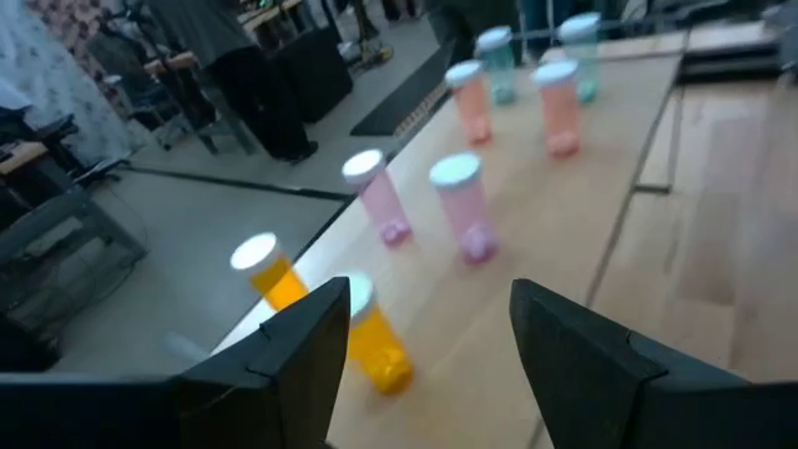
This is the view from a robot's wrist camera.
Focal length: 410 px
gripper axis vs the pink medicine bottle @ 555,75: inside 50mm? True or false?
false
how far do the fingers have to go forward to get to the pink medicine bottle @ 555,75
Answer in millimetres.
About 183mm, forward only.
